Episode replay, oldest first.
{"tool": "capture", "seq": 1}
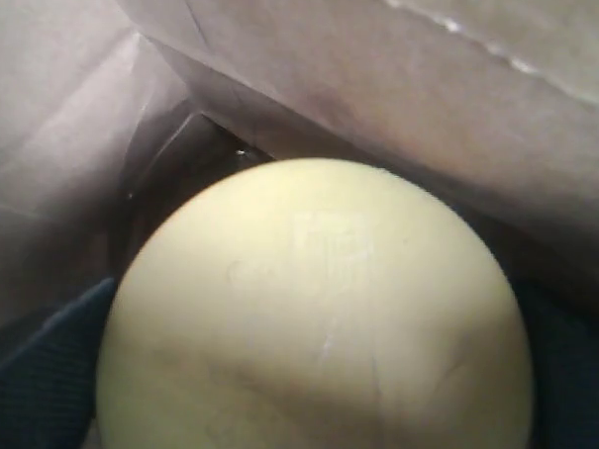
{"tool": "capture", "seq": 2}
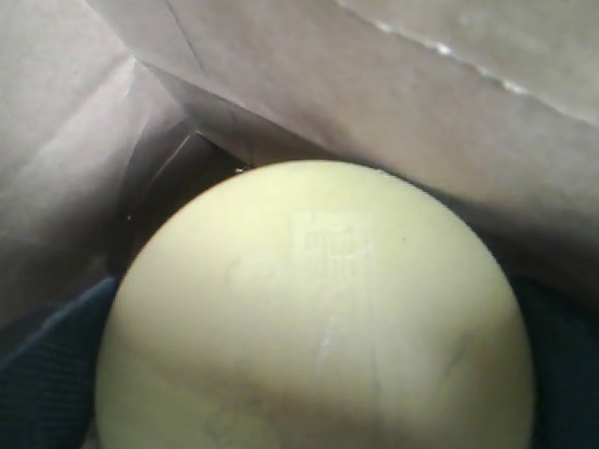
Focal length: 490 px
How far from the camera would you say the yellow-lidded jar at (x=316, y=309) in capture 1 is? 82mm or so.
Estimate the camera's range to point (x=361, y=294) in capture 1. It's roughly 83mm from the lens.
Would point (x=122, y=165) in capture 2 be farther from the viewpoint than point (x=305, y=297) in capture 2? yes
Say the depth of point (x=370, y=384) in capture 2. 78mm or so.
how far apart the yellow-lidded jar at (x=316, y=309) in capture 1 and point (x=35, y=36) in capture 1 Approximately 96mm.
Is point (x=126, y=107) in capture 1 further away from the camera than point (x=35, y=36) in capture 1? yes
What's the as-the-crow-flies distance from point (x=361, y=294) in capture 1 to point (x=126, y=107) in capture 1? Just about 115mm.
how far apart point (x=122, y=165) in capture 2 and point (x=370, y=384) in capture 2 That's roughly 132mm.
